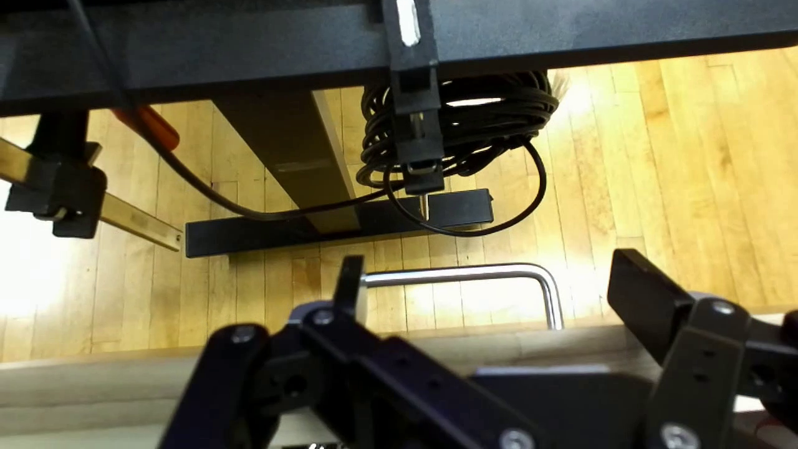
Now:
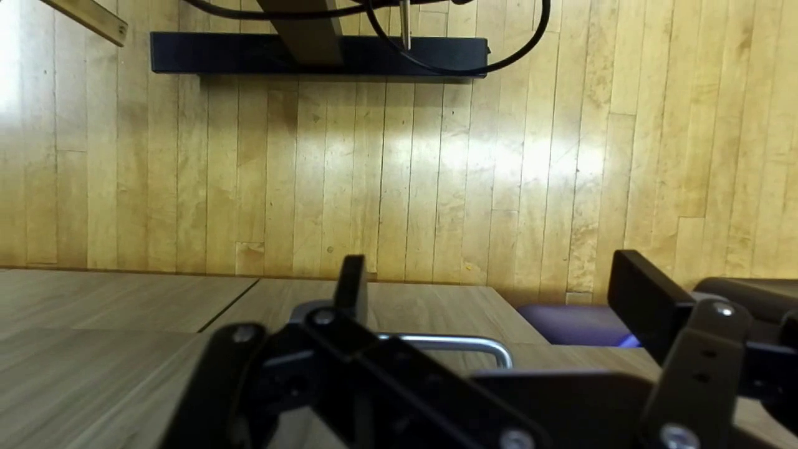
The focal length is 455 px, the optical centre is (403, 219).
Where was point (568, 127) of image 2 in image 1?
[581, 256]
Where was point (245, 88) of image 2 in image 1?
[271, 261]
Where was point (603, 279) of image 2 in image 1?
hidden
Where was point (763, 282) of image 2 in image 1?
out of view
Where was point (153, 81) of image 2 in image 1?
[186, 265]
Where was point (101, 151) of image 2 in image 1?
[135, 338]
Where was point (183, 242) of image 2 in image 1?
hidden
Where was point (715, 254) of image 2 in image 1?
hidden
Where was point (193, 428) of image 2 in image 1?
on the gripper
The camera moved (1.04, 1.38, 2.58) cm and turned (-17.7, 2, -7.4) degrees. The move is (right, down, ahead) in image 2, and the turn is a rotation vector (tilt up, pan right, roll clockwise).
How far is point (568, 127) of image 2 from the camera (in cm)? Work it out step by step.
Match in image 1: (581, 256)
Lens distortion: small
Without the rotation = (581, 256) rotated by (17.7, -2, 7.4) degrees = (568, 136)
Parallax in y = 136 - 127 = 9 px, too small to triangulate
Estimated depth ≈ 94.3 cm
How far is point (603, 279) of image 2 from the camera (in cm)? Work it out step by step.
Match in image 1: hidden, so can't triangulate
Estimated depth ≈ 97.8 cm
